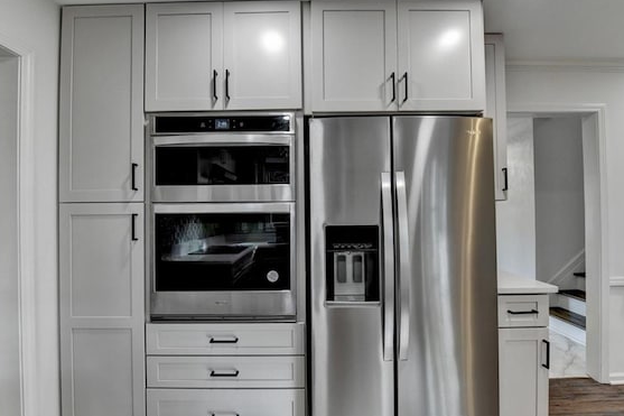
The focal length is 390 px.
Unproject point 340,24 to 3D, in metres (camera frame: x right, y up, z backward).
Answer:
(0.15, 0.96, -2.06)

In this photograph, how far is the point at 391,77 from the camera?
2046mm

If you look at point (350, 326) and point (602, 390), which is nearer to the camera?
point (350, 326)

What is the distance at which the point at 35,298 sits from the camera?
1.93m

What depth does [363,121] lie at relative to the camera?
1961mm

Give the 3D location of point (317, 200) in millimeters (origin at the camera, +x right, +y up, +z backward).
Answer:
(28, 38, -1954)

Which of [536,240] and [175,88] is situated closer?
[175,88]

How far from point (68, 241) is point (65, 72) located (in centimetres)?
90

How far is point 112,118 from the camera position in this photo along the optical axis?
2.09 metres

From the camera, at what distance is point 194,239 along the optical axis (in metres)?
2.07

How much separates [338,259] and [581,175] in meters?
4.35

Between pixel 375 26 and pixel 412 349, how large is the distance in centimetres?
165

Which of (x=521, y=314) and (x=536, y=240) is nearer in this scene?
(x=521, y=314)

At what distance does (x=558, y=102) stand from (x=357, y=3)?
73.6 inches

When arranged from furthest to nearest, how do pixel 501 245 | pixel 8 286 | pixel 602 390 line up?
1. pixel 501 245
2. pixel 602 390
3. pixel 8 286

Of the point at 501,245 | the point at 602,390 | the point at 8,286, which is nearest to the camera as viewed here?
the point at 8,286

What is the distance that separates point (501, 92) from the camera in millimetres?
2407

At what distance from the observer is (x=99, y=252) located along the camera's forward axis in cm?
208

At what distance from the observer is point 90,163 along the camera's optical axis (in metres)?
2.09

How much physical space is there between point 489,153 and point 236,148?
1281 millimetres

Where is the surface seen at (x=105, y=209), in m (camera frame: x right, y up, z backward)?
(-1.09, -0.01, -2.08)

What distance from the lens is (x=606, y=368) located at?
9.70ft

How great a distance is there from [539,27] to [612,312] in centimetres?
217
